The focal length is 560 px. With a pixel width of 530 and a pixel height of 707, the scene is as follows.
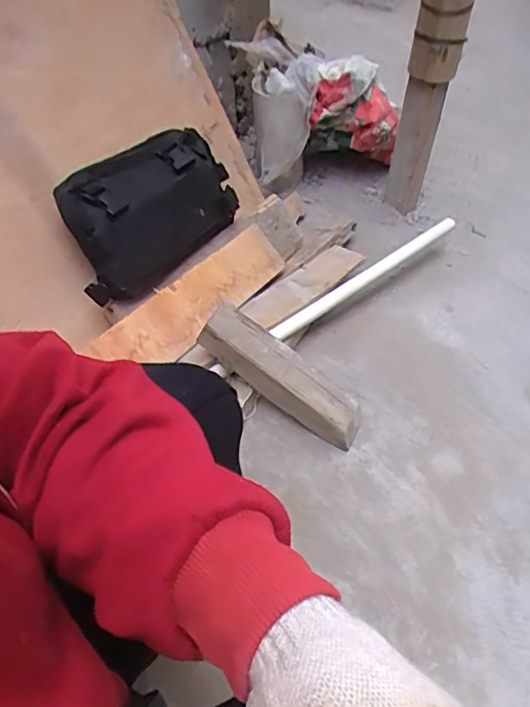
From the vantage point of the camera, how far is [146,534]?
268mm

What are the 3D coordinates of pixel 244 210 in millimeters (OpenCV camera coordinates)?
(-34, -233, 909)

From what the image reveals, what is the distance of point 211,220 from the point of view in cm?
83.6

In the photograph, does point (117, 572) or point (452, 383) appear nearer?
point (117, 572)

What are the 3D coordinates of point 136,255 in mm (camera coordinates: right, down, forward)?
(-170, -130, 740)

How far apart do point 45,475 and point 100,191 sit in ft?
1.651

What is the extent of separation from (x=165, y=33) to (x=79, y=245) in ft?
1.145

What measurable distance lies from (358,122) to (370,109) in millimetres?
29

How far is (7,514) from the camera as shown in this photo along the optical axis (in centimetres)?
29.7

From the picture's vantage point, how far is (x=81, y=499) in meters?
0.303

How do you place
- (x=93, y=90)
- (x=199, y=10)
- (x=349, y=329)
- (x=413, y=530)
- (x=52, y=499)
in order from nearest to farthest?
(x=52, y=499)
(x=413, y=530)
(x=93, y=90)
(x=349, y=329)
(x=199, y=10)

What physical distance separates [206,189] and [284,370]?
1.031 ft

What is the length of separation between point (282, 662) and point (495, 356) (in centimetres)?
72.0

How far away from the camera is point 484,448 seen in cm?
75.0

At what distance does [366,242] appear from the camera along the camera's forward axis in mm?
1085

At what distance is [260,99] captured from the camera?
3.185 feet

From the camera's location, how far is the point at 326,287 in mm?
850

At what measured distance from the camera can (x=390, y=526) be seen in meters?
0.680

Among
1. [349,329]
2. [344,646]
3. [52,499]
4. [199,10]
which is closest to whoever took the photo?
[344,646]

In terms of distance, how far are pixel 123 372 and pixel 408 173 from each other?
89.9cm

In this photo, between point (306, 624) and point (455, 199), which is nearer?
point (306, 624)

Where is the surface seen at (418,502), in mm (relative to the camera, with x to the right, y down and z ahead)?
(193, 187, 701)

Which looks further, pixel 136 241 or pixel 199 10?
pixel 199 10
